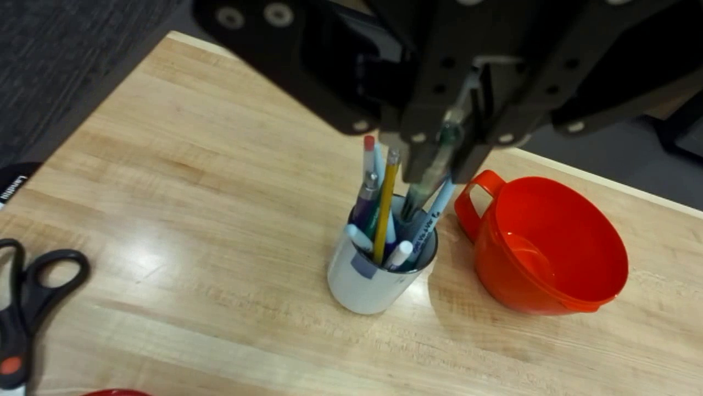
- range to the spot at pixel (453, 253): 42.8 centimeters.
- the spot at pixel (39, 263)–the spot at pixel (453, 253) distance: 36.8 centimeters.
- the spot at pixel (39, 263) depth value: 31.2 centimeters.
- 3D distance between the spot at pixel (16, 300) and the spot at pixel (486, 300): 39.4 centimeters.
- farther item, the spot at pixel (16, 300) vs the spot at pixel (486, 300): The spot at pixel (486, 300).
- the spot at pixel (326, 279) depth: 38.0 centimeters.
